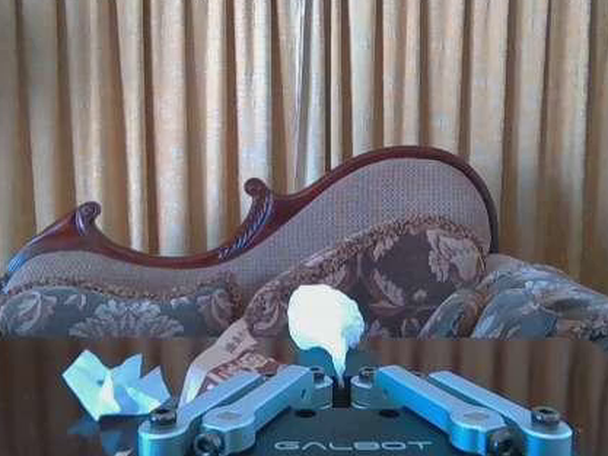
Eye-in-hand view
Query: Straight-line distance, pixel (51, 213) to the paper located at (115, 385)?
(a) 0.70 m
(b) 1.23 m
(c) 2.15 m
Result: (c)
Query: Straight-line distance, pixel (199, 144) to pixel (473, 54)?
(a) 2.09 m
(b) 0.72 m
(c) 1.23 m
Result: (c)
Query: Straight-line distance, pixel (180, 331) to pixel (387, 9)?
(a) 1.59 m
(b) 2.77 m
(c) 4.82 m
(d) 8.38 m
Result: (a)
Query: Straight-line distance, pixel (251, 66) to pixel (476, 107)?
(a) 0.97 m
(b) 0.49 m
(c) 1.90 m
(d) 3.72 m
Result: (a)
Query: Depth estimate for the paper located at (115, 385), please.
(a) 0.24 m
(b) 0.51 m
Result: (b)
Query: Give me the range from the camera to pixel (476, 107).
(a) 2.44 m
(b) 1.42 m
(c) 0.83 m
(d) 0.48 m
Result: (a)
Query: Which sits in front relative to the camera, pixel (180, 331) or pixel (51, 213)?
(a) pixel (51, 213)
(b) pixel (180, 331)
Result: (b)
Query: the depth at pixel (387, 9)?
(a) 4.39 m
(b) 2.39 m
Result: (b)
